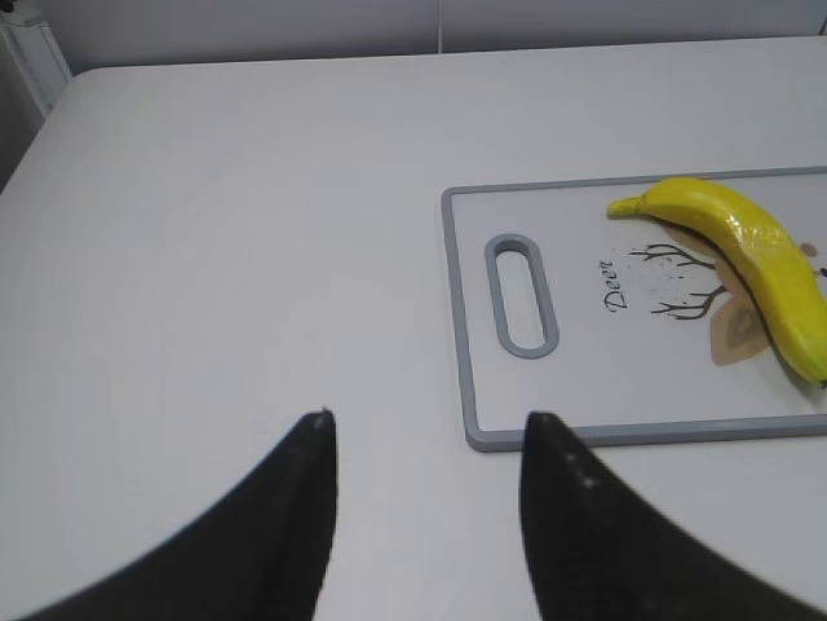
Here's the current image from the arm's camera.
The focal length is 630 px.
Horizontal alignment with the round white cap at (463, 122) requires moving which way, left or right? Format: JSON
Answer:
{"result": null}
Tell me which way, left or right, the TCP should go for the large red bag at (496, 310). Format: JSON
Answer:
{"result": null}
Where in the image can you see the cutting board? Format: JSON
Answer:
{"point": [472, 387]}
